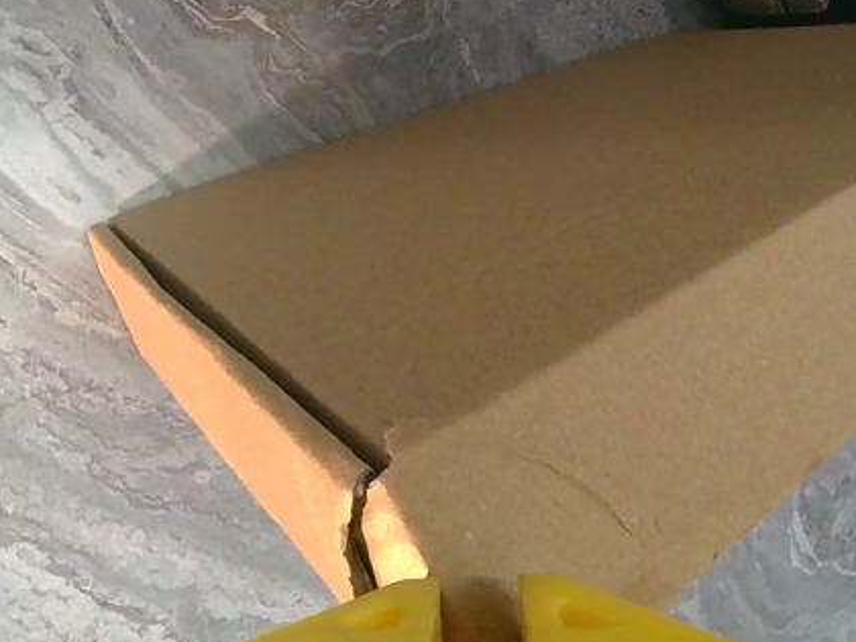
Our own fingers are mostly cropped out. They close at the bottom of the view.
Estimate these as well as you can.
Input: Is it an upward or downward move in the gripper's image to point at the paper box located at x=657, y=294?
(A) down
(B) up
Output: (B) up
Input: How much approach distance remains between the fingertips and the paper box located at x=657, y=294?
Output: 2.8 cm
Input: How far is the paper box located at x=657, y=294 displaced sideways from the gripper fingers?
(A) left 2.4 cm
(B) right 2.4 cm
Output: (B) right 2.4 cm
